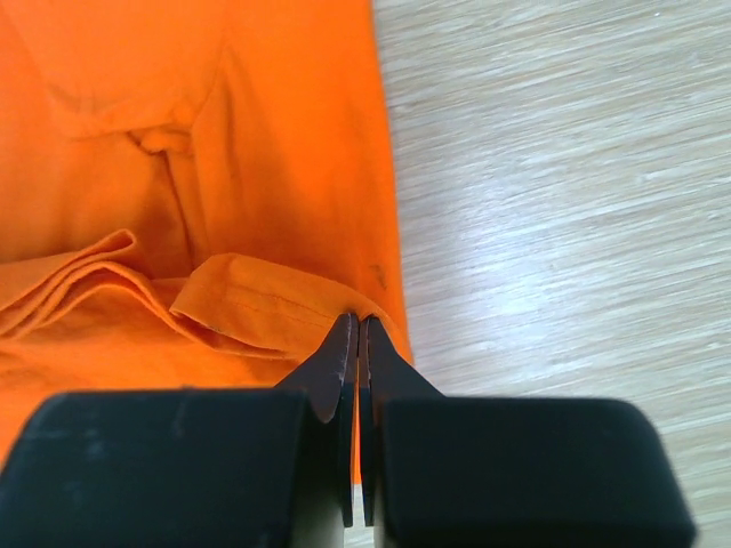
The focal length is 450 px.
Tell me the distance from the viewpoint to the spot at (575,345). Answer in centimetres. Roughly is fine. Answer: Looks like 24 centimetres.
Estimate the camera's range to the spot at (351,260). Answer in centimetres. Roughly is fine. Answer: Estimated at 22 centimetres.
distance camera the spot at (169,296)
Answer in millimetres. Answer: Roughly 190 millimetres.
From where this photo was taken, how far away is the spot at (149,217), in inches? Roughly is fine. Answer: I'd say 8 inches.
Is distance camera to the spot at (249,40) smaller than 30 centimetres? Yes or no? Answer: Yes
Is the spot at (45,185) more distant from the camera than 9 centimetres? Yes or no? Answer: Yes
